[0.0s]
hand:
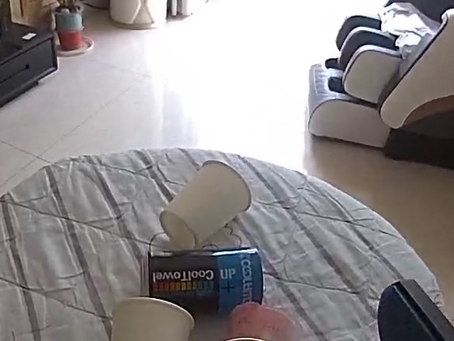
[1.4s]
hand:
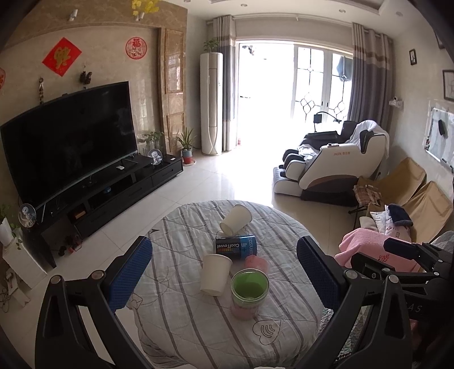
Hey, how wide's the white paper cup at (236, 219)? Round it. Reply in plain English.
The true width of the white paper cup at (236, 219) is 6 cm.
